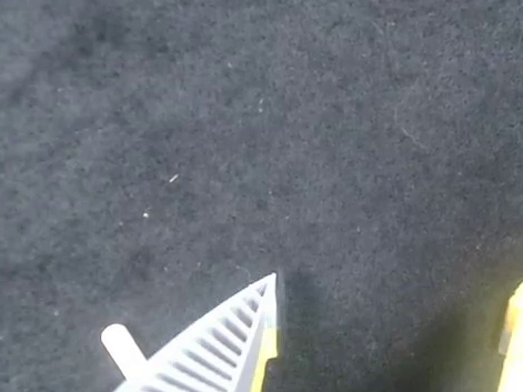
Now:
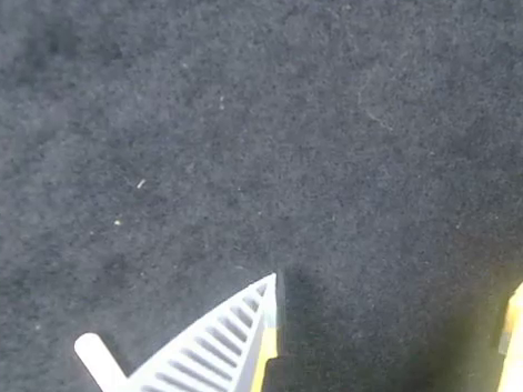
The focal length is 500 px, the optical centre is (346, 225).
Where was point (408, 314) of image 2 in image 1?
[421, 329]
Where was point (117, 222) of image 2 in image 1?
[145, 215]
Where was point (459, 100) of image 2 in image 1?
[489, 124]
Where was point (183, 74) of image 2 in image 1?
[226, 74]
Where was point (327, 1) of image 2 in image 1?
[372, 16]
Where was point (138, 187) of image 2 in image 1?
[170, 181]
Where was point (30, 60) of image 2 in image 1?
[76, 46]
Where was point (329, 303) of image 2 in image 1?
[346, 312]
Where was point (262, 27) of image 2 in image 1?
[308, 35]
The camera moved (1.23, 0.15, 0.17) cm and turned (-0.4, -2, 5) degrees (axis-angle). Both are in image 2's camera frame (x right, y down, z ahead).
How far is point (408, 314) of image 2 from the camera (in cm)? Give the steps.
In image 1: (421, 329)
Lens distortion: small
Without the rotation = (421, 329) rotated by (0.4, 2, -5) degrees = (448, 318)
Parallax in x = 448 - 408 = 40 px
Pixels from centre = 448 - 346 = 102 px
Depth = (focal length * move right - pixels from centre * move ahead) / parallax = (500 * 1.23 - 102 * 0.17) / 40 = (615 - 17.34) / 40 = 597.66 / 40 = 14.9 cm
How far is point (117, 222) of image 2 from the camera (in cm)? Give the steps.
In image 1: (145, 215)
Lens distortion: small
Without the rotation = (145, 215) rotated by (0.4, 2, -5) degrees = (165, 228)
Parallax in x = 165 - 117 = 48 px
Pixels from centre = 165 - 346 = -181 px
Depth = (focal length * move right - pixels from centre * move ahead) / parallax = (500 * 1.23 - (-181) * 0.17) / 48 = (615 - (-30.77)) / 48 = 645.77 / 48 = 13.5 cm
